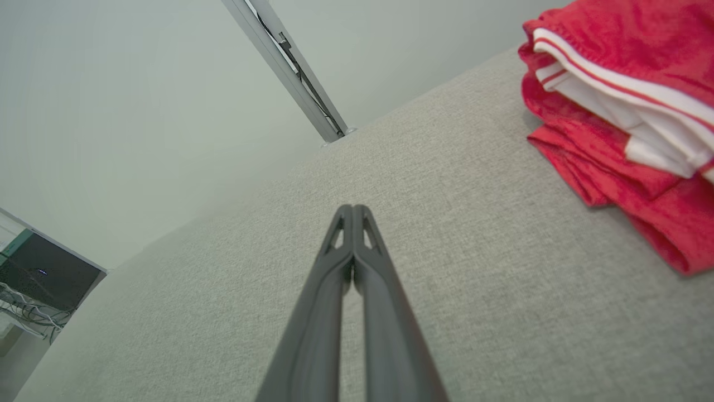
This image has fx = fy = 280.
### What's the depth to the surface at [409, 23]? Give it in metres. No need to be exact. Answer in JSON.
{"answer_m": 0.57}

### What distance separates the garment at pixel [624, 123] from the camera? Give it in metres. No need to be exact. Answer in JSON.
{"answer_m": 0.15}

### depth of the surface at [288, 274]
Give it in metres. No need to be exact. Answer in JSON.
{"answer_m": 0.23}

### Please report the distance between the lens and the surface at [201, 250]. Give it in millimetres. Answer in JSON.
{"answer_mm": 366}

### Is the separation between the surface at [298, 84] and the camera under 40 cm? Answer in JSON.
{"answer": false}

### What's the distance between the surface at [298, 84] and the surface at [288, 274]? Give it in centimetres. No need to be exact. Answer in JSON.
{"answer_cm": 53}

